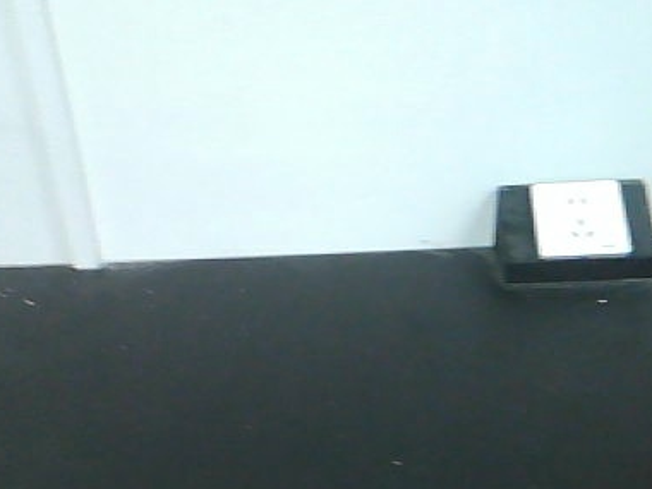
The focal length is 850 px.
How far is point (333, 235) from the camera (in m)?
0.90
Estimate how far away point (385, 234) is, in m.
0.90
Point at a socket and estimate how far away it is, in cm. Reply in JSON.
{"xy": [580, 218], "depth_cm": 83.2}
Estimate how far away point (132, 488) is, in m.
0.60
